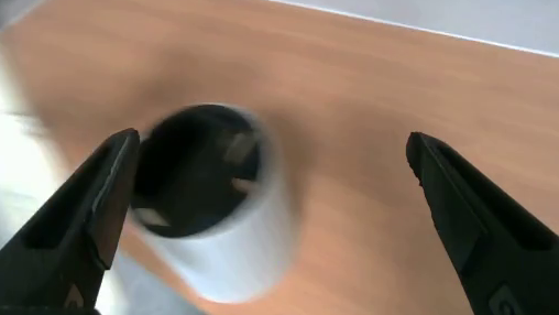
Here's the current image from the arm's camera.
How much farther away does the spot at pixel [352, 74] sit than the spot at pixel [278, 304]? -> approximately 8.4 in
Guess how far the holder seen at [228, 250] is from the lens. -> approximately 13.0 in
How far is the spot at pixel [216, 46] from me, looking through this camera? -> approximately 30.5 in
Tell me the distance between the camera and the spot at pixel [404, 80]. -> approximately 25.0 in
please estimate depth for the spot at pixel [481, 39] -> approximately 24.2 in
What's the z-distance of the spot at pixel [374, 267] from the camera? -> approximately 18.2 in
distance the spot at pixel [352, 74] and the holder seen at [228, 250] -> approximately 17.5 in
